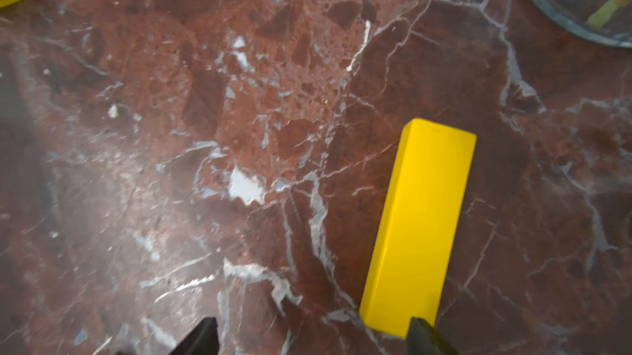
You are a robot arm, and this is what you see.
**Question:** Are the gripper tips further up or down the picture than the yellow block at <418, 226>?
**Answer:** In the picture, the gripper tips appear further down.

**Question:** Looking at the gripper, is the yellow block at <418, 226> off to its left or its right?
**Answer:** It's right for the yellow block at <418, 226>.

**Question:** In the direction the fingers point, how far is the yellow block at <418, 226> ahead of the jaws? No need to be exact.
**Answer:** About 0.03 m, forward only.

